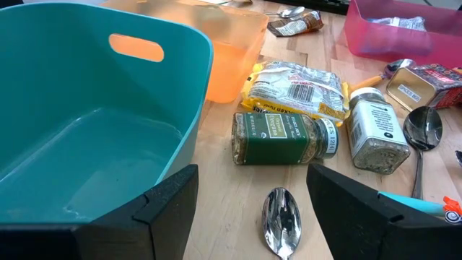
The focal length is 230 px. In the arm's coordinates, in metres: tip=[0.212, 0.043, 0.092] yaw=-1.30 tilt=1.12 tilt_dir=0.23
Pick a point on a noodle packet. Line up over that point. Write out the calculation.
Noodle packet: at (299, 87)
Spot straight below the gripper: (235, 252)
Offset right in the picture ~ 0.078 m
Offset up in the picture ~ 0.182 m
Picture right, in the arm's axes = (cos(yaw), sin(yaw)) = (cos(-1.30), sin(-1.30)) = (0.267, -0.964)
Picture up, in the arm's axes = (-sin(yaw), cos(yaw)) = (0.964, 0.267)
Move = offset right * picture right + offset up * picture up = 0.078 * (0.267, -0.964) + 0.182 * (0.964, 0.267) = (0.196, -0.027) m
New position = tip + move = (0.212, 0.043) + (0.196, -0.027) = (0.408, 0.016) m
Distance to move = sqrt(0.196**2 + (-0.027)**2) = 0.198 m
Lined up before moving (within 0.02 m)? 0.198 >= 0.02, so no
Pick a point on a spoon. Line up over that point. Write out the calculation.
Spoon: at (281, 217)
Spot straight below the gripper: (235, 252)
Offset right in the picture ~ 0.039 m
Offset up in the picture ~ 0.024 m
Picture right, in the arm's axes = (cos(yaw), sin(yaw)) = (cos(-1.30), sin(-1.30)) = (0.267, -0.964)
Picture up, in the arm's axes = (-sin(yaw), cos(yaw)) = (0.964, 0.267)
Move = offset right * picture right + offset up * picture up = 0.039 * (0.267, -0.964) + 0.024 * (0.964, 0.267) = (0.034, -0.031) m
New position = tip + move = (0.212, 0.043) + (0.034, -0.031) = (0.246, 0.012) m
Distance to move = sqrt(0.034**2 + (-0.031)**2) = 0.046 m
Lined up before moving (within 0.02 m)? 0.046 >= 0.02, so no
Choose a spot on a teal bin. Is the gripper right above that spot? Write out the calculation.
Teal bin: at (87, 123)
Spot straight below the gripper: (235, 252)
Offset right in the picture ~ -0.173 m
Offset up in the picture ~ 0.134 m
Picture right, in the arm's axes = (cos(yaw), sin(yaw)) = (cos(-1.30), sin(-1.30)) = (0.267, -0.964)
Picture up, in the arm's axes = (-sin(yaw), cos(yaw)) = (0.964, 0.267)
Move = offset right * picture right + offset up * picture up = -0.173 * (0.267, -0.964) + 0.134 * (0.964, 0.267) = (0.083, 0.203) m
New position = tip + move = (0.212, 0.043) + (0.083, 0.203) = (0.295, 0.246) m
Distance to move = sqrt(0.083**2 + 0.203**2) = 0.219 m
Lined up (within 0.02 m)? 0.219 >= 0.02, so no
